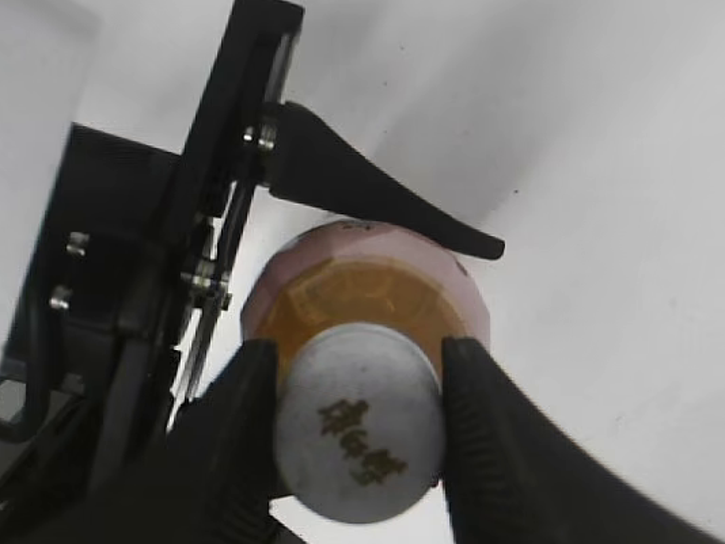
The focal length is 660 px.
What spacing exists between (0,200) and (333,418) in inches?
2.32

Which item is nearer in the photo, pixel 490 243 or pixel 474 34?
pixel 490 243

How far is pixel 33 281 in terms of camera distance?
13.8 centimetres

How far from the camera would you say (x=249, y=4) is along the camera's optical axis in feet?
0.546

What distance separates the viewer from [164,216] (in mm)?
149

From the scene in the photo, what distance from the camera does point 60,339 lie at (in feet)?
0.487

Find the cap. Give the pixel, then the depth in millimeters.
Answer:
[359,419], 108 millimeters

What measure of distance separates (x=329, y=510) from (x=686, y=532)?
0.060 metres

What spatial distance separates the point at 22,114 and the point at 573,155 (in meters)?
0.260

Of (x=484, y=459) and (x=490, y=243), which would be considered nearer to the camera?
(x=484, y=459)

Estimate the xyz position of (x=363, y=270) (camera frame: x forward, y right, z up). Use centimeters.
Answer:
(14.5, 0.0, 0.0)

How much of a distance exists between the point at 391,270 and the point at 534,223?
0.623 feet

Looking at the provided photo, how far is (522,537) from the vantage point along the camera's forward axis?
0.227 ft

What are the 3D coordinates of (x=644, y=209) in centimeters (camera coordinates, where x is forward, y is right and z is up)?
(31.6, 13.4, 3.0)

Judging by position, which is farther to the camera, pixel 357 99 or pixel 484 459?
pixel 357 99

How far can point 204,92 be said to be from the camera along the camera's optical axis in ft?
0.528

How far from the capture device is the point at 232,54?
0.164 metres

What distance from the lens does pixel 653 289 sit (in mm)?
326
